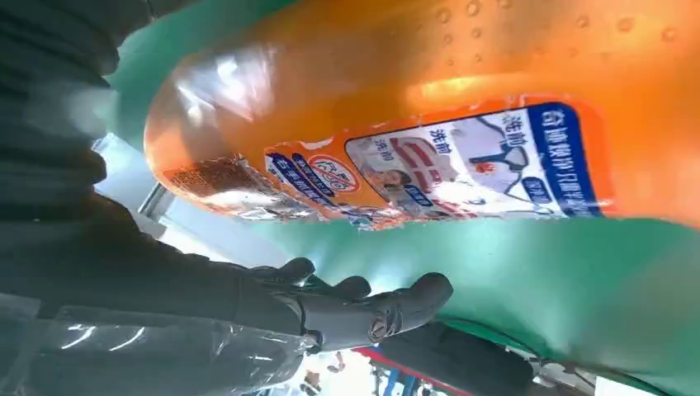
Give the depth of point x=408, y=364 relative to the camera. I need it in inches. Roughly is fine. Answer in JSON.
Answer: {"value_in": 28}
